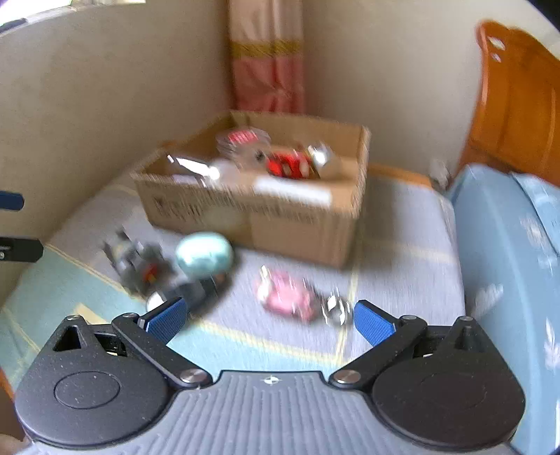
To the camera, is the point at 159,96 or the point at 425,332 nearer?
the point at 425,332

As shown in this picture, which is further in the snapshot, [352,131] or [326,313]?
[352,131]

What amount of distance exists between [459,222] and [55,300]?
41.53 inches

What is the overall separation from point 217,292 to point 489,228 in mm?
718

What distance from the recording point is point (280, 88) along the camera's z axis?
0.742 metres

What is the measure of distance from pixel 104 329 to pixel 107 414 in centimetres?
5.0

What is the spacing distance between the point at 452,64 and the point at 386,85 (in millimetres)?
316

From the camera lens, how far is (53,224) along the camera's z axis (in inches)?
14.30

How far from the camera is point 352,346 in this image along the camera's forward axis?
0.206 meters

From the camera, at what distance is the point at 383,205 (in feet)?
1.134

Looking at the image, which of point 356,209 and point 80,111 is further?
point 80,111

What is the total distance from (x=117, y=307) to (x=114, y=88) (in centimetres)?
45.0

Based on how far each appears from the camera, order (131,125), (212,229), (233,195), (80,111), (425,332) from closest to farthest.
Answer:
1. (425,332)
2. (233,195)
3. (212,229)
4. (80,111)
5. (131,125)

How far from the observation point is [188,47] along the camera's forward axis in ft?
1.796

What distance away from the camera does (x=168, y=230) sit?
315 mm

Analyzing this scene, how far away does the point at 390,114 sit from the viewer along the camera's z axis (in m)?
0.922

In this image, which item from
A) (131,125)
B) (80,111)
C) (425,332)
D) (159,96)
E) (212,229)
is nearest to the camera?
(425,332)

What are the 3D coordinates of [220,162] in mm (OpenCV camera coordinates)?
(-59, -92, 298)

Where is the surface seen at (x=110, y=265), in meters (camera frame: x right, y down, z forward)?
(-0.195, 0.030, 0.274)

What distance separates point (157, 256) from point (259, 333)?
0.435 feet

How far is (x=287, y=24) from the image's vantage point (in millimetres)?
595

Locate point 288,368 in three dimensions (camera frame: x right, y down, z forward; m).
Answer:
(0.015, 0.105, 0.196)

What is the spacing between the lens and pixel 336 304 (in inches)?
9.24
